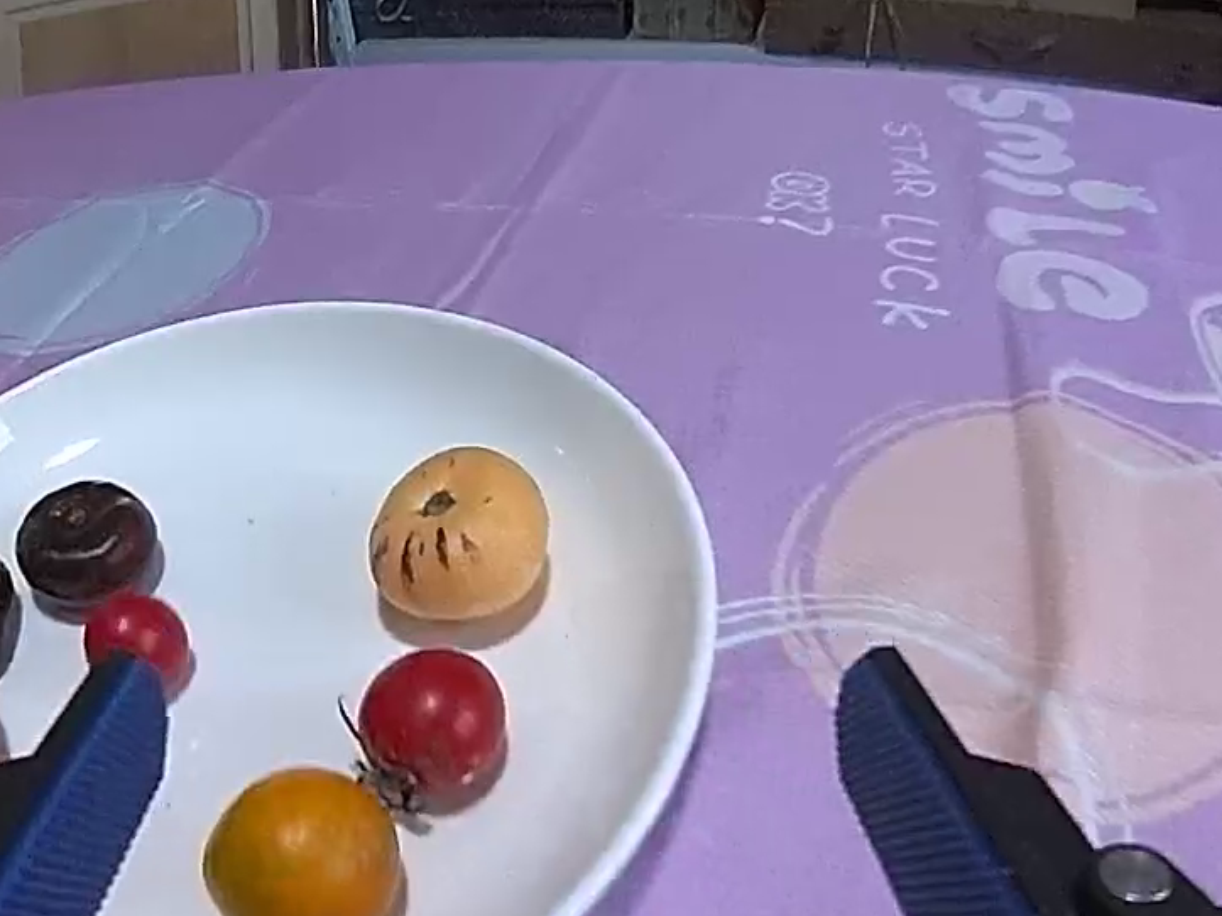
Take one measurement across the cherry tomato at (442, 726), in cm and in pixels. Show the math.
Real size ≈ 3.2 cm
Opposite edges: (365, 758), (502, 703)
Apparent size = √((502 − 365)² + (758 − 703)²) = 148 px
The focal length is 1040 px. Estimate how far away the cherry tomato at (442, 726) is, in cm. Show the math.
Distance from the camera = focal length × real size ÷ apparent size = 1040 × 3.2 ÷ 148 = 22.5 cm
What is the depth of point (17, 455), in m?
0.319
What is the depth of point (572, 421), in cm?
29.1
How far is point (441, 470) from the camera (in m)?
0.263
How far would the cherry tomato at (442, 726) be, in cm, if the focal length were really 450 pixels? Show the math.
Distance from the camera = focal length × real size ÷ apparent size = 450 × 3.2 ÷ 148 = 9.7 cm
